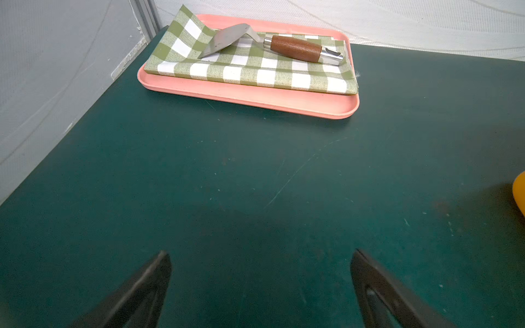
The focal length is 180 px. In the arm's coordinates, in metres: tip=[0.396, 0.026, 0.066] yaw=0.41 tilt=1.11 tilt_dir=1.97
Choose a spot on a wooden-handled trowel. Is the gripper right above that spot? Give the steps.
Wooden-handled trowel: at (295, 48)
Where the gripper would land: (259, 277)
Gap right in the picture ≈ 0.054 m
Gap up in the picture ≈ 0.280 m
Picture right, in the arm's axes = (cos(yaw), sin(yaw)) = (cos(0.41), sin(0.41)) = (0.917, 0.399)
Picture up, in the arm's axes = (-sin(yaw), cos(yaw)) = (-0.399, 0.917)
Move = gap right × picture right + gap up × picture up = 0.054 × (0.917, 0.399) + 0.280 × (-0.399, 0.917) = (-0.062, 0.278) m
Target = tip + move = (0.396, 0.026) + (-0.062, 0.278) = (0.334, 0.304) m
Distance to move = √((-0.062)² + 0.278²) = 0.285 m
Lined up (within 0.02 m)? 0.285 ≥ 0.02, so no
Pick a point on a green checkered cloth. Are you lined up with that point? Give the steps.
Green checkered cloth: at (256, 73)
Where the gripper would land: (259, 277)
Gap right in the picture ≈ -0.005 m
Gap up in the picture ≈ 0.212 m
Picture right, in the arm's axes = (cos(yaw), sin(yaw)) = (cos(0.41), sin(0.41)) = (0.917, 0.399)
Picture up, in the arm's axes = (-sin(yaw), cos(yaw)) = (-0.399, 0.917)
Move = gap right × picture right + gap up × picture up = -0.005 × (0.917, 0.399) + 0.212 × (-0.399, 0.917) = (-0.089, 0.192) m
Target = tip + move = (0.396, 0.026) + (-0.089, 0.192) = (0.307, 0.218) m
Distance to move = √((-0.089)² + 0.192²) = 0.212 m
Lined up (within 0.02 m)? 0.212 ≥ 0.02, so no
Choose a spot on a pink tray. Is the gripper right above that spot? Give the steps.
Pink tray: at (256, 99)
Where the gripper would land: (259, 277)
Gap right in the picture ≈ -0.004 m
Gap up in the picture ≈ 0.183 m
Picture right, in the arm's axes = (cos(yaw), sin(yaw)) = (cos(0.41), sin(0.41)) = (0.917, 0.399)
Picture up, in the arm's axes = (-sin(yaw), cos(yaw)) = (-0.399, 0.917)
Move = gap right × picture right + gap up × picture up = -0.004 × (0.917, 0.399) + 0.183 × (-0.399, 0.917) = (-0.077, 0.166) m
Target = tip + move = (0.396, 0.026) + (-0.077, 0.166) = (0.319, 0.192) m
Distance to move = √((-0.077)² + 0.166²) = 0.183 m
Lined up (within 0.02 m)? 0.183 ≥ 0.02, so no
